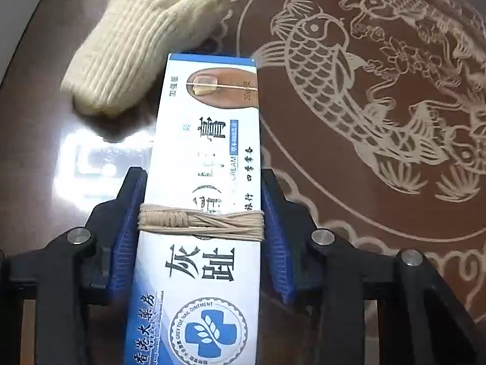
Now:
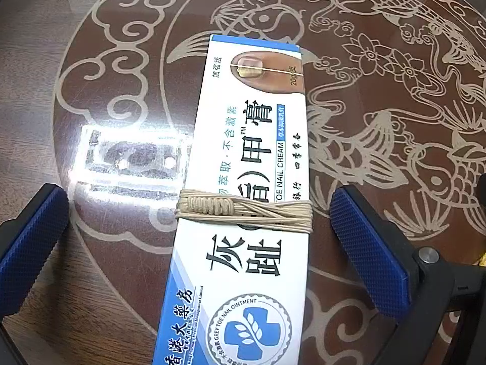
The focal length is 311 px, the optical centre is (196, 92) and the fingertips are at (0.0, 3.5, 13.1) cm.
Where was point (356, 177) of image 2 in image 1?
[410, 161]
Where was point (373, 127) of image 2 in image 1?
[416, 117]
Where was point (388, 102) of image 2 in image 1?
[421, 95]
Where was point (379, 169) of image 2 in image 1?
[427, 150]
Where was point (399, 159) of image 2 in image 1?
[438, 140]
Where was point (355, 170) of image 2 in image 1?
[411, 153]
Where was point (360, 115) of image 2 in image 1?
[407, 108]
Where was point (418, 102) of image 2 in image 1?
[442, 93]
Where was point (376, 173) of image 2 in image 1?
[425, 153]
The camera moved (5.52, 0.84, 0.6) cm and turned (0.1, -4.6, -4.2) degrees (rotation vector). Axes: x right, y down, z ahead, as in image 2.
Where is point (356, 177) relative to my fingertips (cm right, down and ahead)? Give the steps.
Match in image 1: (410, 161)
Lens distortion: too large to triangulate
Estimated depth ≈ 12.1 cm
Right of the camera ≈ 7.1 cm
Down from the camera ≈ 3.8 cm
From the fingertips = (right, down, depth) − fingertips = (7.1, 3.8, 12.1) − (0.0, 3.5, 13.1) = (7.1, 0.3, -1.0) cm
Would closing now pinch that exact spot? no
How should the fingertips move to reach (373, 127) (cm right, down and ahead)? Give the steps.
Match in image 1: (416, 117)
Lens distortion: too large to triangulate
Estimated depth ≈ 13.6 cm
Right of the camera ≈ 8.8 cm
Down from the camera ≈ 1.7 cm
From the fingertips = (right, down, depth) − fingertips = (8.8, 1.7, 13.6) − (0.0, 3.5, 13.1) = (8.8, -1.8, 0.5) cm
Would closing now pinch that exact spot? no
